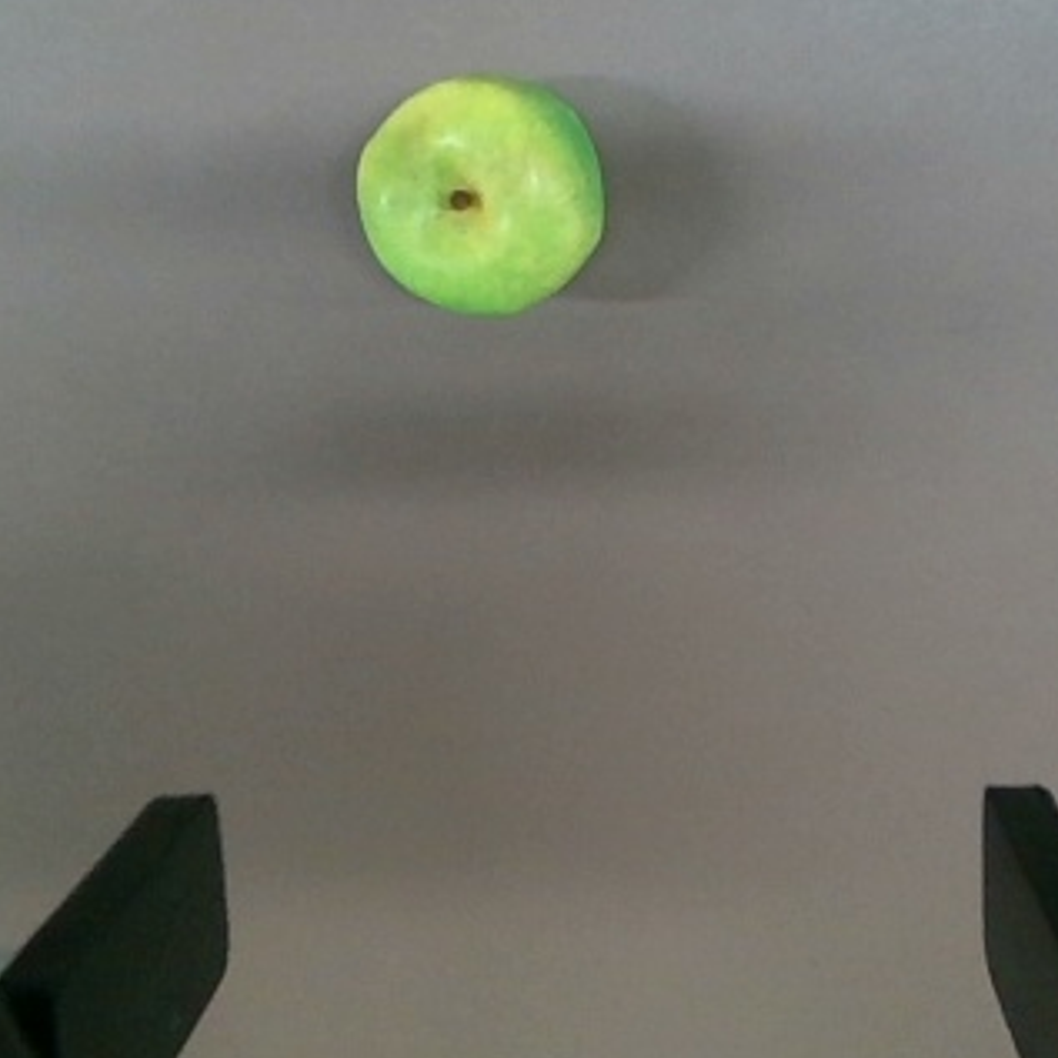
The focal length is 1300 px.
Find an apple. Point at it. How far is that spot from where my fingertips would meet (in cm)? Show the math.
Where the fingertips would meet: at (603, 812), depth ~ 16.4 cm
Apple: at (475, 178), depth ~ 40.4 cm
Forward = object depth - fingertip depth = 40.4 - 16.4 = 24.0 cm
Right of the fingertips ~ -5.6 cm
Down from the fingertips ~ -11.1 cm
Distance = sqrt(forward**2 + right**2 + down**2) = sqrt(24.0**2 + (-5.6)**2 + (-11.1)**2) = 27.0 cm
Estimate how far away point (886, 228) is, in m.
0.463
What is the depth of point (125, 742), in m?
0.536
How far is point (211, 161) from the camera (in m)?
0.475
